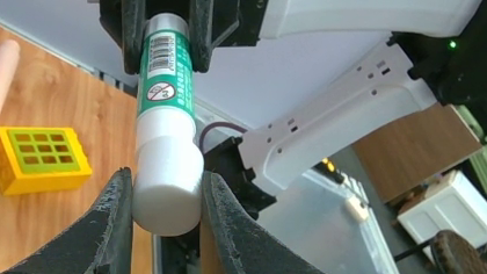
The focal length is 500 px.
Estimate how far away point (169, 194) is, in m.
0.129
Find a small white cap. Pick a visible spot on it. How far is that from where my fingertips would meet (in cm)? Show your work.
Where the fingertips would meet: at (168, 182), depth ≈ 14.9 cm
Small white cap: at (169, 156), depth ≈ 13.7 cm
Ahead = object depth - fingertip depth = 13.7 - 14.9 = -1.2 cm
Right of the fingertips ≈ 0.0 cm
Down from the fingertips ≈ -0.9 cm
Total distance = √(ahead² + right² + down²) = √((-1.2)² + 0.0² + (-0.9)²) = 1.5 cm
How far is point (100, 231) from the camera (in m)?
0.096
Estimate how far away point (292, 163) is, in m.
0.533
